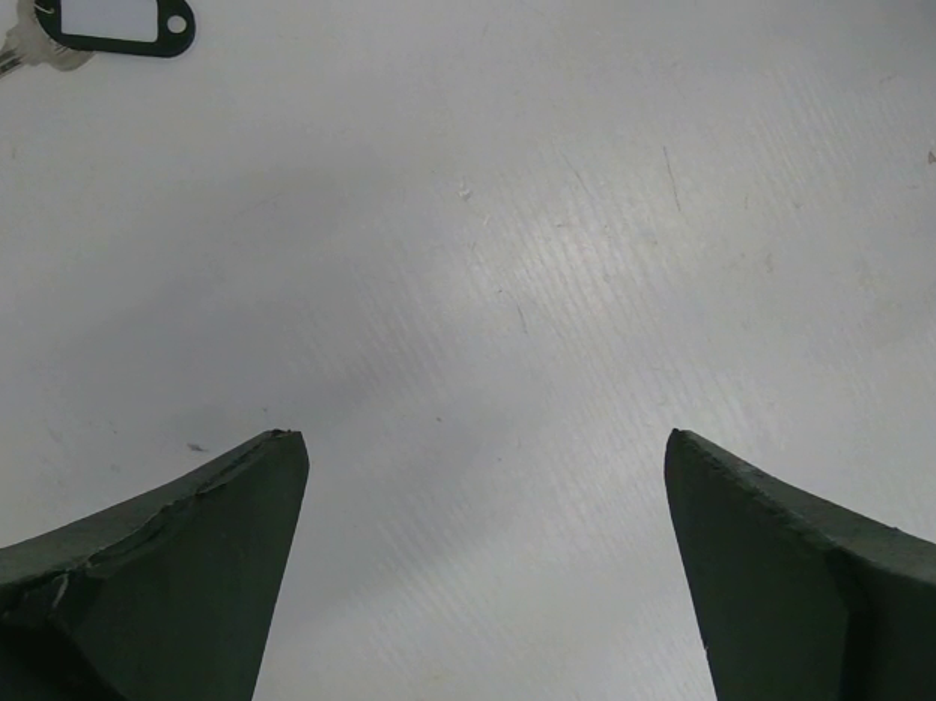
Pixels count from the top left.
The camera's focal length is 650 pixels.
The off-center distance of the key at pixel (27,48) from the gripper centerline is 15 cm left.
Depth-wise, along the approach, the key at pixel (27,48) lies in front of the fingers by 13 cm.
